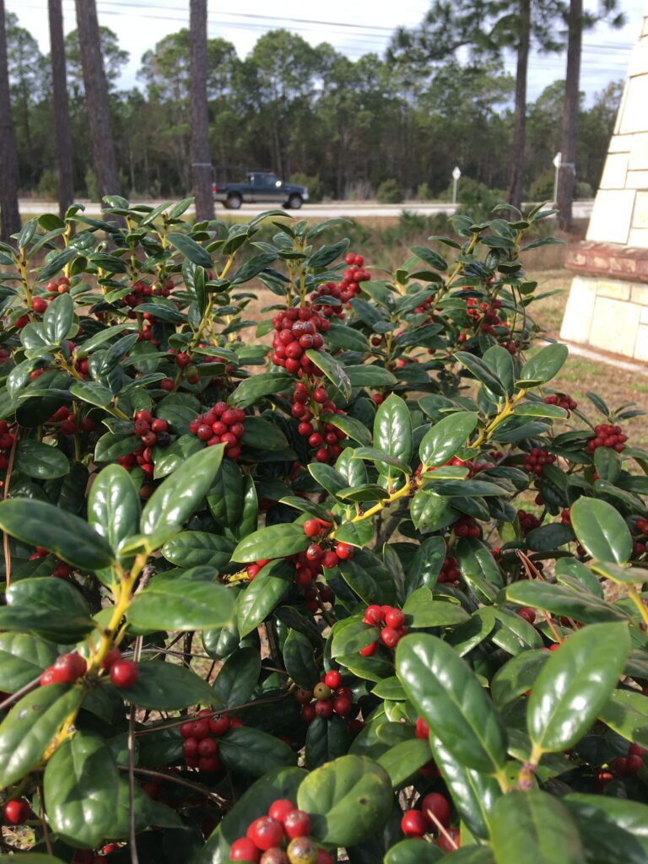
How much jaw opening does the berry cluster at <144, 451> require (mm)? A rough figure will do. Return JSON.
Answer:
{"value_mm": 36}
How big is the berry cluster at <144, 451> along its longest side (mm)? A rough figure will do. Return JSON.
Answer:
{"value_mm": 65}
How far away from the viewer does the berry cluster at <144, 451> sit (mm)? A rough figure will do. Return JSON.
Answer:
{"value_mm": 841}
